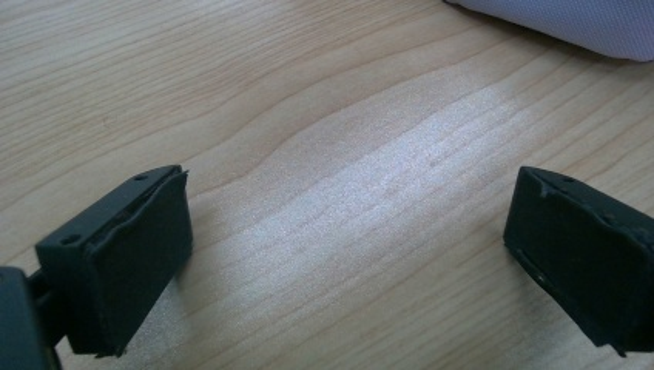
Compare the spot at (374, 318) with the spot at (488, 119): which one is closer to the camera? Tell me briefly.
It's the spot at (374, 318).
